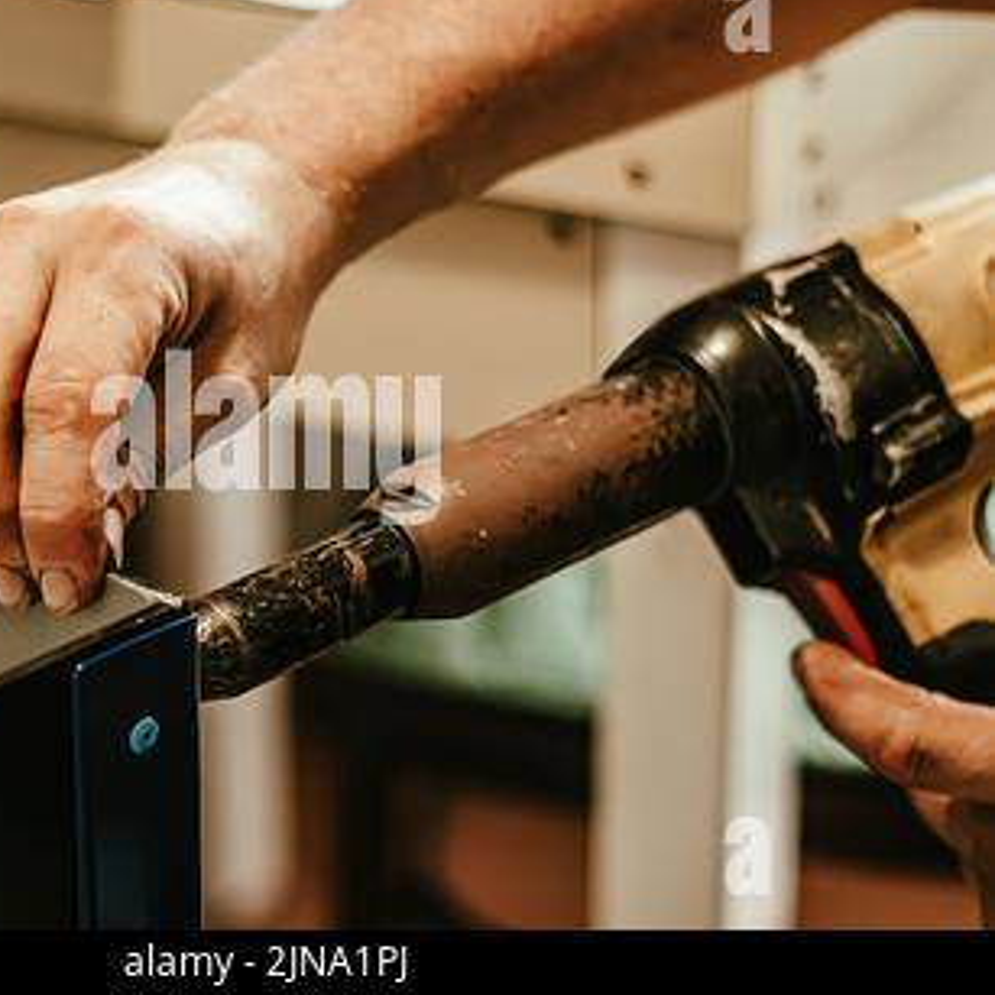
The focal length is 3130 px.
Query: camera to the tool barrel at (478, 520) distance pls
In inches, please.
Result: 30.4 in
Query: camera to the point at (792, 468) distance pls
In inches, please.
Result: 33.5 in
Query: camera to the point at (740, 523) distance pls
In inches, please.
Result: 34.2 in
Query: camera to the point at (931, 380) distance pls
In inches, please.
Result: 33.7 in
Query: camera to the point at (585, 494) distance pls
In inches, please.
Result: 31.4 in
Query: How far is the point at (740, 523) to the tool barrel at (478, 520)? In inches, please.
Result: 5.0 in
